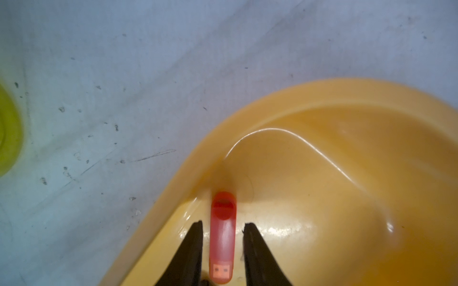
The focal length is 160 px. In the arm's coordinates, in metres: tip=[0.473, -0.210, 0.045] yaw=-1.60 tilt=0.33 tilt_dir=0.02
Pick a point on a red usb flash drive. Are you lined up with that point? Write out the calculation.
Red usb flash drive: pixel (223, 204)
Going straight down, the gripper lands at: (226, 227)
Gap right in the image ≈ -0.001 m
Gap up in the image ≈ 0.012 m
Image right, in the arm's axes = (cos(yaw), sin(yaw)) = (cos(-1.60), sin(-1.60)) = (-0.029, -1.000)
Image up, in the arm's axes = (-sin(yaw), cos(yaw)) = (1.000, -0.029)
Move = gap right × image right + gap up × image up = -0.001 × (-0.029, -1.000) + 0.012 × (1.000, -0.029) = (0.012, 0.001) m
New position = tip + move = (0.473, -0.210) + (0.012, 0.001) = (0.485, -0.209) m
Distance to move = √(0.012² + 0.001²) = 0.012 m
Lined up (within 0.02 m)? 0.012 < 0.02, so yes
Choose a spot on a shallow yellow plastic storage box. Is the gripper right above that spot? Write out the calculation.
Shallow yellow plastic storage box: pixel (334, 159)
Going straight down, the gripper lands at: (226, 227)
Gap right in the image ≈ 0.070 m
Gap up in the image ≈ 0.038 m
Image right, in the arm's axes = (cos(yaw), sin(yaw)) = (cos(-1.60), sin(-1.60)) = (-0.029, -1.000)
Image up, in the arm's axes = (-sin(yaw), cos(yaw)) = (1.000, -0.029)
Move = gap right × image right + gap up × image up = 0.070 × (-0.029, -1.000) + 0.038 × (1.000, -0.029) = (0.036, -0.071) m
New position = tip + move = (0.473, -0.210) + (0.036, -0.071) = (0.509, -0.281) m
Distance to move = √(0.036² + (-0.071)²) = 0.080 m
Lined up (within 0.02 m)? 0.080 ≥ 0.02, so no
